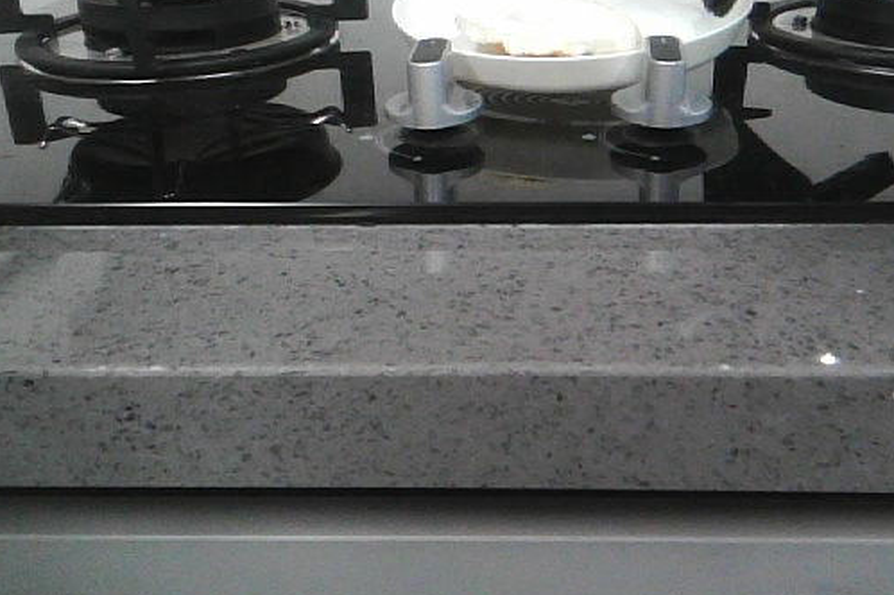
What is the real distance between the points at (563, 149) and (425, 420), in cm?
18.8
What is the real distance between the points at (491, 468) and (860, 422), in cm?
10.1
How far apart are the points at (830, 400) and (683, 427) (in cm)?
3.9
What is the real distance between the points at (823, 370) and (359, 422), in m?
0.124
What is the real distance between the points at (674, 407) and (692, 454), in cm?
1.6
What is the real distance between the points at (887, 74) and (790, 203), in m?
0.185
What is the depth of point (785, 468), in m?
0.244
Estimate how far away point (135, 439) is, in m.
0.243
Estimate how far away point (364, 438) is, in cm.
24.0
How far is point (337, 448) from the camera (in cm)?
24.4
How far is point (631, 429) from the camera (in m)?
0.239
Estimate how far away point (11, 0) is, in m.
0.508
